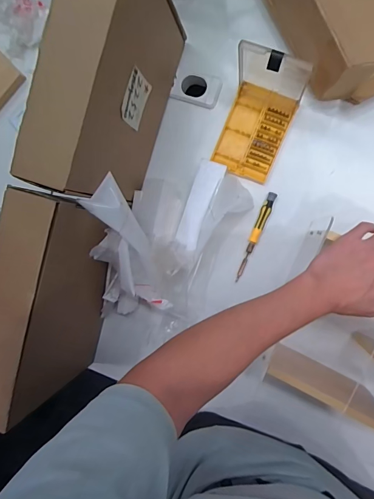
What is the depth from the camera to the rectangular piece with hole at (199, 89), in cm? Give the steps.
Opposite edges: (174, 81), (219, 95)
Actual span parallel to the image plane ≈ 8.9 cm
Span in pixels = sqrt((219 - 174)^2 + (95 - 81)^2) = 47 px
Focal length ≈ 350 px
Depth = focal length * actual span / span in pixels = 350 * 8.9 / 47 = 66.3 cm
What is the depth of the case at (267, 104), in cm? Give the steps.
Opposite edges: (277, 50), (236, 175)
Actual span parallel to the image plane ≈ 21.7 cm
Span in pixels = sqrt((277 - 236)^2 + (175 - 50)^2) = 132 px
Depth = focal length * actual span / span in pixels = 350 * 21.7 / 132 = 57.5 cm
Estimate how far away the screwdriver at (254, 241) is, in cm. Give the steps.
Opposite edges: (273, 192), (237, 282)
Actual span parallel to the image plane ≈ 18.3 cm
Span in pixels = sqrt((273 - 237)^2 + (282 - 192)^2) = 97 px
Depth = focal length * actual span / span in pixels = 350 * 18.3 / 97 = 66.0 cm
